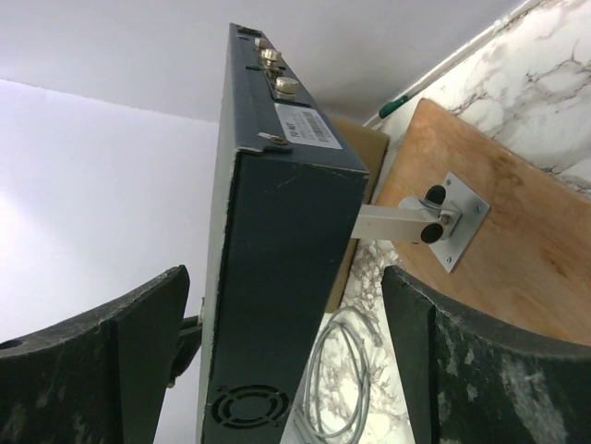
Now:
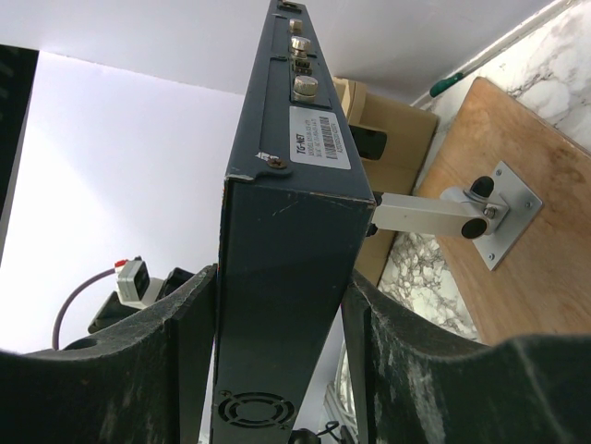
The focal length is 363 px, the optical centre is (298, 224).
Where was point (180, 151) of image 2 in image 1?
[134, 176]
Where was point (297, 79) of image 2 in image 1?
[279, 79]
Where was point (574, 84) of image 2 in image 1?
[506, 102]
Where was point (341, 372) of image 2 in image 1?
[309, 393]
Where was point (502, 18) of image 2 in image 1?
[440, 47]
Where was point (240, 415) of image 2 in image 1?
[234, 414]
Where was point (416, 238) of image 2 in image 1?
[375, 250]
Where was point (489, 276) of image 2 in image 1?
[448, 278]
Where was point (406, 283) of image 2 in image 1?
[369, 295]
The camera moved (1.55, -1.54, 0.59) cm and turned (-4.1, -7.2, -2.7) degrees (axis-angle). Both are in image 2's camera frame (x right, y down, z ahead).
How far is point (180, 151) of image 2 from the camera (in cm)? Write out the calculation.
In image 1: (134, 176)
Lens distortion: small
Corrected for the turn = (134, 176) rotated by (4.1, 7.2, 2.7) degrees = (187, 146)
Parallax in x = 187 - 180 = 7 px, too small to triangulate
Estimated depth ~ 96.6 cm
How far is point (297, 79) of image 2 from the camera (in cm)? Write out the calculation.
In image 1: (279, 79)
Lens distortion: small
Corrected for the turn = (279, 79) rotated by (4.1, 7.2, 2.7) degrees = (333, 48)
Parallax in x = 333 - 297 = 36 px
Pixels from centre = 333 - 298 = 35 px
Depth = (focal length * move right - pixels from centre * move ahead) / parallax = (363 * 1.55 - 35 * 0.59) / 36 = (562.65 - 20.65) / 36 = 542 / 36 = 15.1 cm
